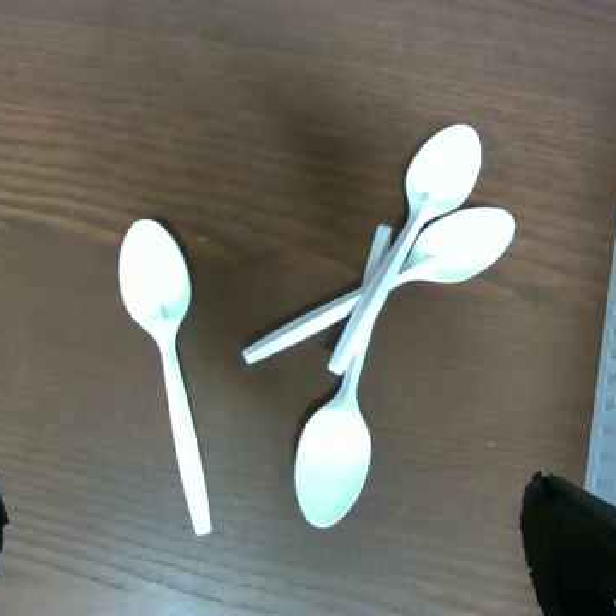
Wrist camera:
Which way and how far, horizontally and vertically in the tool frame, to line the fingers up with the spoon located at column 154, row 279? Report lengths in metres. Shift 0.054 metres to the left and 0.047 metres down.
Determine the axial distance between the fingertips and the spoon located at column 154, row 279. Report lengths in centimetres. Roughly 20.8 centimetres ahead of the tips.
